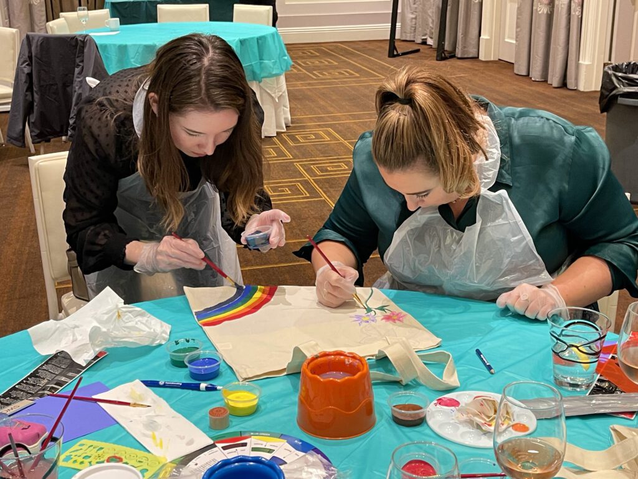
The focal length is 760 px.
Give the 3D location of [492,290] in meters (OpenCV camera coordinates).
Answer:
(0.39, 0.12, 1.74)

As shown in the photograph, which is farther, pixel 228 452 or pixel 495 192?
pixel 495 192

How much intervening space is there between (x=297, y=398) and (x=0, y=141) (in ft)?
17.4

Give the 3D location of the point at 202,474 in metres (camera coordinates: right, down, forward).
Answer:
(-0.16, 0.31, 1.02)

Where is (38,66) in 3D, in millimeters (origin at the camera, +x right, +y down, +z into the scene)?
(-1734, -1070, 4734)

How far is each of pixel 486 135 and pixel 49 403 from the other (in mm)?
1040

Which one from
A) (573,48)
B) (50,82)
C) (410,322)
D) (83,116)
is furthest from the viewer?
(573,48)

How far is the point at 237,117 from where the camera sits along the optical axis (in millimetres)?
1887

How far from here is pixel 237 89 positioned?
183 centimetres

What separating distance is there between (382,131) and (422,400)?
0.59 metres

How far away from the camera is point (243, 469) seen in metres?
1.01

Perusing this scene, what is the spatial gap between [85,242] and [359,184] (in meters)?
0.70

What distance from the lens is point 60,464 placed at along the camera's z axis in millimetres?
1121

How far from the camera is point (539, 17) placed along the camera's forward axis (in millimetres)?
7062

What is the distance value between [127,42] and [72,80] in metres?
0.42

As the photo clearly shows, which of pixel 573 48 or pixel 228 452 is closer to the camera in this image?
pixel 228 452

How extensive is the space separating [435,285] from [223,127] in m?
0.63

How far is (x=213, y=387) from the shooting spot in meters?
1.32

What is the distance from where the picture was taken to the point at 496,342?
1.46 metres

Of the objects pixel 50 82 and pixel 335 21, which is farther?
pixel 335 21

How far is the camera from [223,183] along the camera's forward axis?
80.7 inches

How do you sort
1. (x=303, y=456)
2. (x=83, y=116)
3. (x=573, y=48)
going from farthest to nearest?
(x=573, y=48) > (x=83, y=116) > (x=303, y=456)

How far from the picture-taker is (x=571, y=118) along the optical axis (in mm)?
5879
